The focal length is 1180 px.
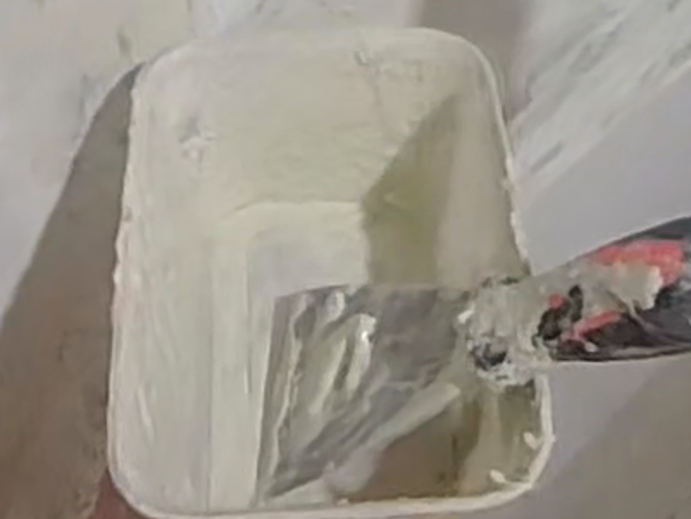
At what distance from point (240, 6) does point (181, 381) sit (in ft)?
0.49

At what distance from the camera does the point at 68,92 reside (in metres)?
0.40

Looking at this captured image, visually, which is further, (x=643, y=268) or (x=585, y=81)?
(x=585, y=81)

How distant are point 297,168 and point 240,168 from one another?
0.02m

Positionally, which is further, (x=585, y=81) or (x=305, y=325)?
(x=585, y=81)

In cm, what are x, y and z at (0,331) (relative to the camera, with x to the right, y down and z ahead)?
(-12.8, 2.7, 44.8)

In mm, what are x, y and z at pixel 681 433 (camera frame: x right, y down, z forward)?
(501, 259, 1749)

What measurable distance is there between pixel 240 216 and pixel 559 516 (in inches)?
55.28

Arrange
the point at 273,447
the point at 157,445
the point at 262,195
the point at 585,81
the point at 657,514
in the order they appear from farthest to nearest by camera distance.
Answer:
the point at 657,514 → the point at 585,81 → the point at 262,195 → the point at 273,447 → the point at 157,445

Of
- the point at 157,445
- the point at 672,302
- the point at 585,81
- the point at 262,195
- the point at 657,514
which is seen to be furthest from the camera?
the point at 657,514

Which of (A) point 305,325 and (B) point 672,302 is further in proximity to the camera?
(A) point 305,325

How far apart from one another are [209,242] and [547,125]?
317mm

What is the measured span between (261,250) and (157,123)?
0.07m

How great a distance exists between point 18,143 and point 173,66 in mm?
58

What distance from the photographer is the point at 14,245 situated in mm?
426

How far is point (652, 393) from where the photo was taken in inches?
69.06

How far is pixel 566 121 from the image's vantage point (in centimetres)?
71.3

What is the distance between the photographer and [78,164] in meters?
0.43

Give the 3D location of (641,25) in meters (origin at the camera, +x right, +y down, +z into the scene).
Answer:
(0.182, -0.144, 0.719)

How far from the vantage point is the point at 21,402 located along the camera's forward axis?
18.84 inches

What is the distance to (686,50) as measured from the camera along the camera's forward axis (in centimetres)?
79.2

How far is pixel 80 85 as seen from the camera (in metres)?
0.41

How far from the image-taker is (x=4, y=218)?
1.360 feet
